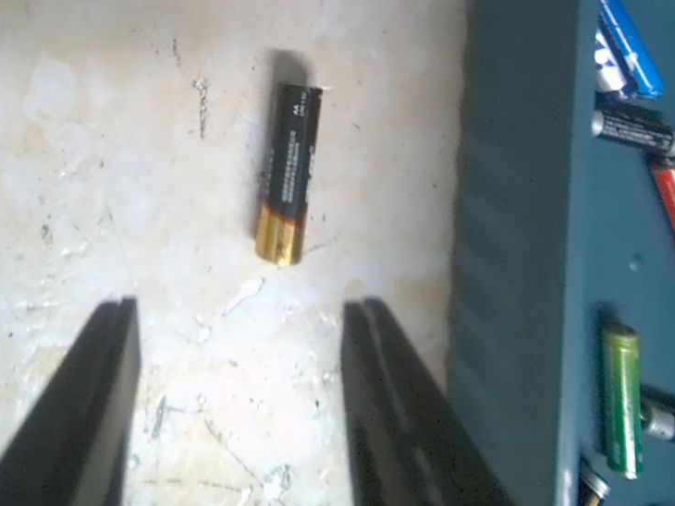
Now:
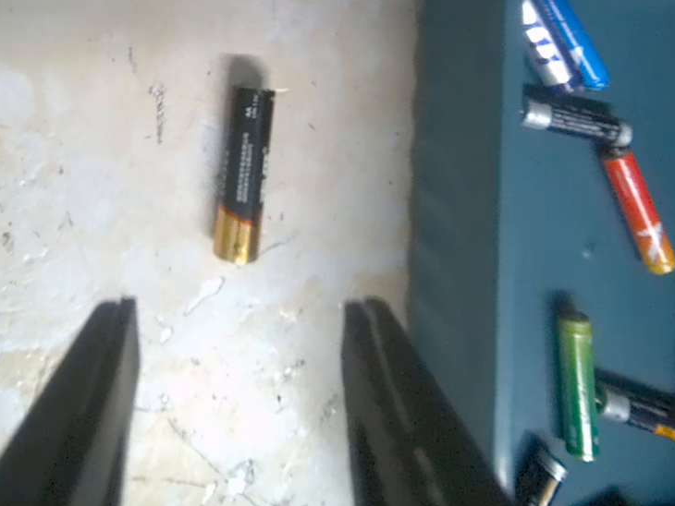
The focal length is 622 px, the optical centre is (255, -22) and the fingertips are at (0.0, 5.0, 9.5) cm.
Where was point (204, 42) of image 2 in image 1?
[250, 36]
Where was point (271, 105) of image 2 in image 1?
[318, 103]
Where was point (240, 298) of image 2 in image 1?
[281, 300]
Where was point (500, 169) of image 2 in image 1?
[569, 181]
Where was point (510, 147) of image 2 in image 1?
[579, 158]
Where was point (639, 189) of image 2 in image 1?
out of view
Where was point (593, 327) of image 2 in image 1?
[639, 341]
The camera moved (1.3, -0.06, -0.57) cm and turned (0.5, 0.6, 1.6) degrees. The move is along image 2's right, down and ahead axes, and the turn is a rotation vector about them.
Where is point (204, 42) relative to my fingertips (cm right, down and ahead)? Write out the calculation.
In image 1: (250, 36)
Lens distortion: small
With the camera's turn undone = (250, 36) rotated by (-0.5, -0.6, -1.6) degrees = (245, 42)
Shift in x = 245 - 204 = 41 px
Pixels from centre = 245 - 255 = -10 px
Depth = (focal length · move right - pixels from centre · move ahead) / shift = (622 · 1.3 - (-10) · (-0.57)) / 41 = (808.6 - 5.7) / 41 = 802.9 / 41 = 19.6 cm
Right of the camera = (x - centre x) · depth / focal length = (204 - 255) · 19.6 / 622 = -1.6 cm
Down from the camera = (y - centre y) · depth / focal length = (42 - (-22)) · 19.6 / 622 = 2.0 cm
From the fingertips = (right, down, depth) - fingertips = (-1.6, 2.0, 19.6) - (0.0, 5.0, 9.5) = (-1.6, -3.0, 10.1) cm
Is that point where the fingertips would close? no
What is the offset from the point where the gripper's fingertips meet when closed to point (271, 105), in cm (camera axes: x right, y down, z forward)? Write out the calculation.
In image 1: (318, 103)
Lens distortion: small
With the camera's turn undone = (318, 103) rotated by (-0.5, -0.6, -1.6) degrees = (315, 107)
Shift in x = 315 - 271 = 44 px
Pixels from centre = 315 - 255 = 60 px
Depth = (focal length · move right - pixels from centre · move ahead) / shift = (622 · 1.3 - 60 · (-0.57)) / 44 = (808.6 - (-34.2)) / 44 = 842.8 / 44 = 19.2 cm
Right of the camera ≈ 0.5 cm
Down from the camera ≈ 3.7 cm
From the fingertips = (right, down, depth) - fingertips = (0.5, 3.7, 19.2) - (0.0, 5.0, 9.5) = (0.5, -1.3, 9.7) cm
Is that point where the fingertips would close? no
